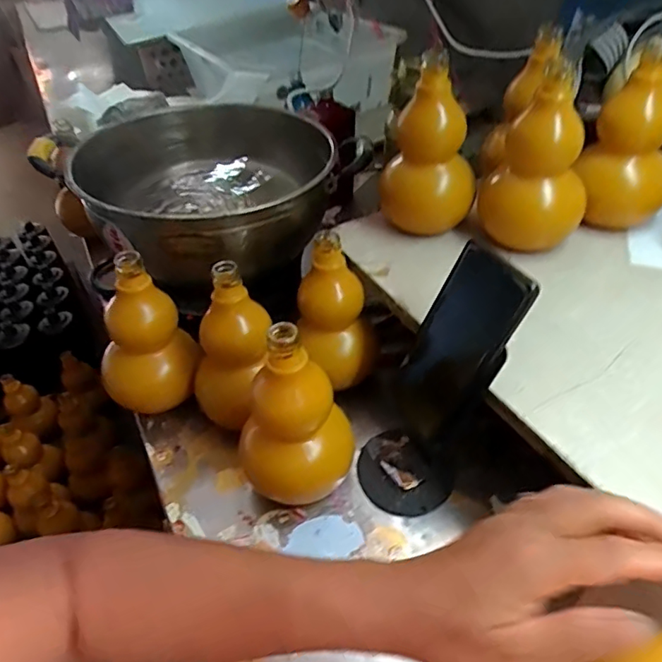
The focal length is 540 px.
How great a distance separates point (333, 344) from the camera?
1.856 feet

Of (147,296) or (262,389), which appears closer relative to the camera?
(262,389)

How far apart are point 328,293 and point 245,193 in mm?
195

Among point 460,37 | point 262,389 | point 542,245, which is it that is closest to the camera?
point 262,389

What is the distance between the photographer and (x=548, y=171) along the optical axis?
1.691 feet

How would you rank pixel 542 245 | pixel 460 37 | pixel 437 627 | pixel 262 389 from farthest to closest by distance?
1. pixel 460 37
2. pixel 542 245
3. pixel 262 389
4. pixel 437 627

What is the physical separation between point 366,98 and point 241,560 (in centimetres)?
100.6

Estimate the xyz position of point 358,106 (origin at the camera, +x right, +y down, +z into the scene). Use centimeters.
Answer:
(5.7, -46.3, 111.7)

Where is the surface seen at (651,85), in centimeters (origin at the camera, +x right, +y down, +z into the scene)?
(29.8, -22.8, 50.5)

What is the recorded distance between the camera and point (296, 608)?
294 mm

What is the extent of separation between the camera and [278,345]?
0.41 m

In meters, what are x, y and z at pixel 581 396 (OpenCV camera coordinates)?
(0.194, 0.051, 0.420)

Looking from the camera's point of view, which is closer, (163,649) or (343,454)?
(163,649)

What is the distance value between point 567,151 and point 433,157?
0.12m

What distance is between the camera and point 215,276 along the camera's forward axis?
484mm

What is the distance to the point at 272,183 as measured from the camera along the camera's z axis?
695 millimetres

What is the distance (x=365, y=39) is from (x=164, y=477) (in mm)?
840

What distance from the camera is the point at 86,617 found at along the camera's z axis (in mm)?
307

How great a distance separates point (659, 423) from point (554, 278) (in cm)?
17.4

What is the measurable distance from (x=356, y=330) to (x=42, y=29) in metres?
1.64

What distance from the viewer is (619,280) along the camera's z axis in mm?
523

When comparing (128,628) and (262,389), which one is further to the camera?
(262,389)

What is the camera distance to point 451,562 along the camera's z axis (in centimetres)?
27.7
